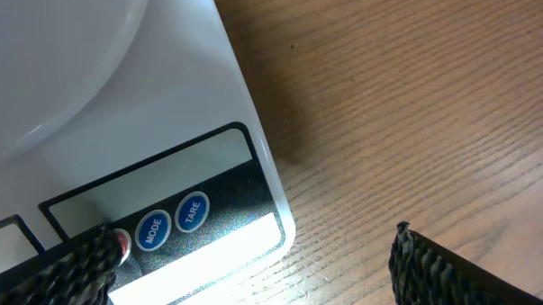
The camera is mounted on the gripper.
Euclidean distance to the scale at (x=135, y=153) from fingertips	48 mm.
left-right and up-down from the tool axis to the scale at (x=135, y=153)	Left 37 mm, up 29 mm.
